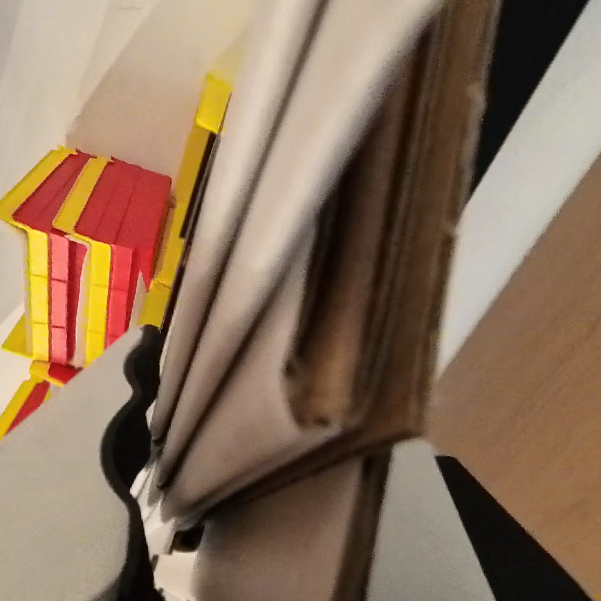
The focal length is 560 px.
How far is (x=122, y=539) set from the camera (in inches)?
2.79

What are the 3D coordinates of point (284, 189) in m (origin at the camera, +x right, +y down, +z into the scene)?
(-0.002, -0.011, 0.061)

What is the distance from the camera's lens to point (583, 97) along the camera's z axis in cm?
97.3

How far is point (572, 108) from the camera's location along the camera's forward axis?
98.0cm

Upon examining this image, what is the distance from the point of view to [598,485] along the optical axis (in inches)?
29.66

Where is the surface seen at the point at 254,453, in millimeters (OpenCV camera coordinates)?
(-6, 19, 67)

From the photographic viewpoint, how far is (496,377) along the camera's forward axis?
3.377 ft

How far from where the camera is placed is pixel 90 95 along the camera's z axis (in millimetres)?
891

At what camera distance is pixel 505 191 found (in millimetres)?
1036

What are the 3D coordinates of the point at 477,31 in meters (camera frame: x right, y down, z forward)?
(0.014, -0.021, 0.053)

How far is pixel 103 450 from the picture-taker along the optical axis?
88mm

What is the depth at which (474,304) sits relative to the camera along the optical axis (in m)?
1.141
